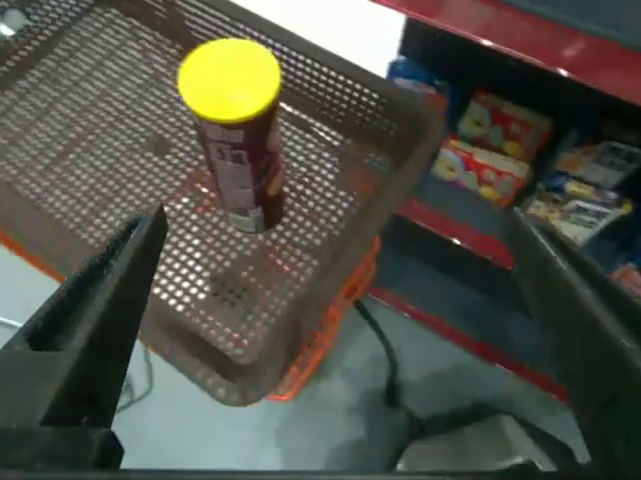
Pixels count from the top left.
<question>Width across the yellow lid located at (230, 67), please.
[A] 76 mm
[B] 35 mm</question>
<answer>[A]</answer>
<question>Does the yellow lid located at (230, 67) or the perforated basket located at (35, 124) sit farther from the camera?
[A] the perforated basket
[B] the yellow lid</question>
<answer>[A]</answer>
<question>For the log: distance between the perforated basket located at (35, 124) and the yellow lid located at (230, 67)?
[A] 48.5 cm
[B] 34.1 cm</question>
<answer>[B]</answer>
